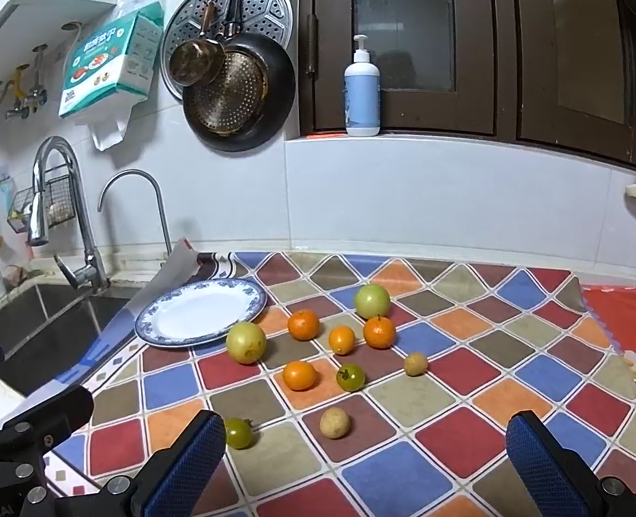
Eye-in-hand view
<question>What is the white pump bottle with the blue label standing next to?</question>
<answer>It is standing next to the dark brown cabinet doors.</answer>
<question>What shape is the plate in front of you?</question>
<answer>Oval</answer>
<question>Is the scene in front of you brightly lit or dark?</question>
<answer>Brightly lit</answer>
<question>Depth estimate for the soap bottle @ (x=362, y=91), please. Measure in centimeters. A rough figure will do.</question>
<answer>53</answer>
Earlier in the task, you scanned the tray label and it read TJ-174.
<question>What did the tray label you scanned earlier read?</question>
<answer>The tray label read TJ-174.</answer>
